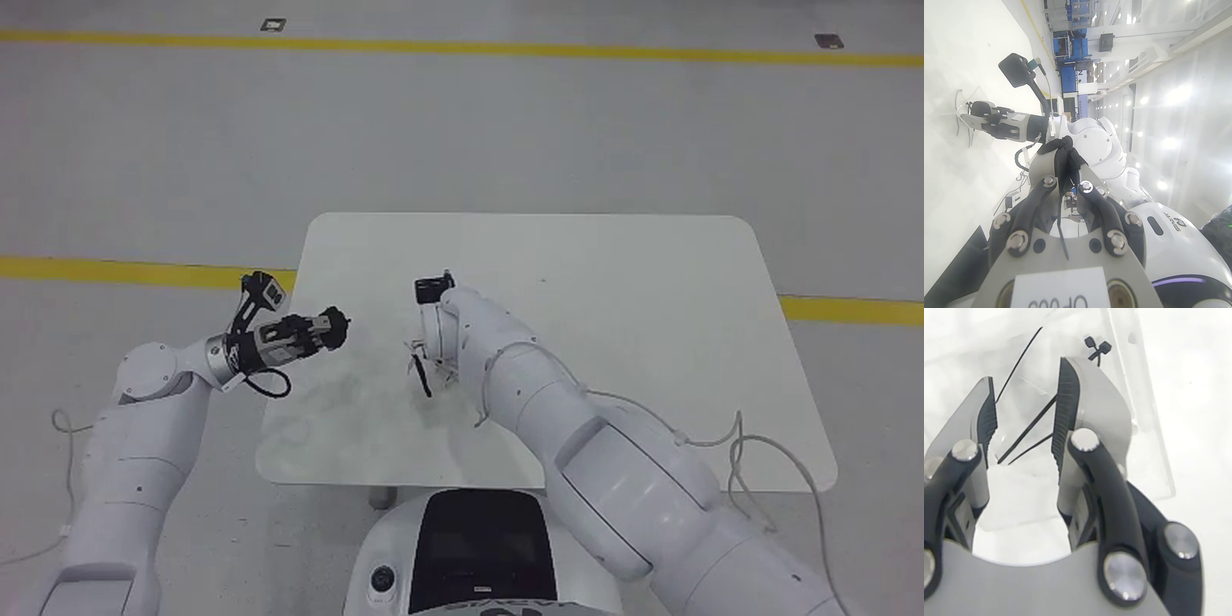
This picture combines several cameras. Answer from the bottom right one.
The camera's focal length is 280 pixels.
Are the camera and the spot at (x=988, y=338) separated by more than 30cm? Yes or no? No
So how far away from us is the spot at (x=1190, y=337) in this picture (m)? 0.134m
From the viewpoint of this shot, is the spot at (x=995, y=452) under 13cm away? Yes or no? No
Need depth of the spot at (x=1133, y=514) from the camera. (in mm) 78mm
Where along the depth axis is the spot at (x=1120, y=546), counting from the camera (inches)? 2.8in
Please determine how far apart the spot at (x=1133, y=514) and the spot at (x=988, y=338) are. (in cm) 10.3cm
